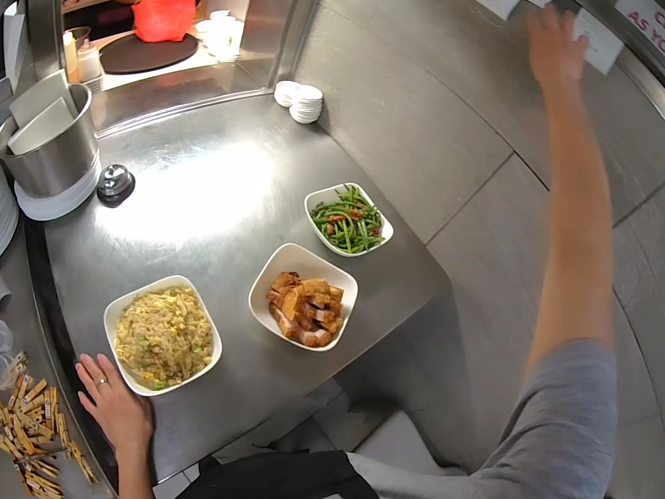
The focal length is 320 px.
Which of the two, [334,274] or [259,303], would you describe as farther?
[334,274]

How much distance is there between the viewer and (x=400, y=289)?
0.717 meters

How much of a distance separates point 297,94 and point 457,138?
414mm

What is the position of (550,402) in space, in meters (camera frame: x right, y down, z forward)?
(0.155, 0.101, 0.163)

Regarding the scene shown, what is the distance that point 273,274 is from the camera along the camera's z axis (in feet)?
1.595

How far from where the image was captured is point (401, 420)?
886mm

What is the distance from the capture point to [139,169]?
0.553 m

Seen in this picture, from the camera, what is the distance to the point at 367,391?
113.0 centimetres

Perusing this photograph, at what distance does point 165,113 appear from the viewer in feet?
2.130

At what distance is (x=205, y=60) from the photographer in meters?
0.885

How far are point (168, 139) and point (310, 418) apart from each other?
118.9cm

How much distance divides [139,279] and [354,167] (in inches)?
21.81

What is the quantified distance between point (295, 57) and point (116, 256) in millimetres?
683

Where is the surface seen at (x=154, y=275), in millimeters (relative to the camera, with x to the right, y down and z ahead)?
(-285, 36, 450)

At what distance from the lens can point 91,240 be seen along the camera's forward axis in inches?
17.22

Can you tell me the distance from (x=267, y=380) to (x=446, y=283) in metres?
0.454

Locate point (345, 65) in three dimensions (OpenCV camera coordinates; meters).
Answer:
(0.034, -0.445, 0.669)

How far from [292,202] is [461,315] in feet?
1.508

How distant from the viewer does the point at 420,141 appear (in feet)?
1.993
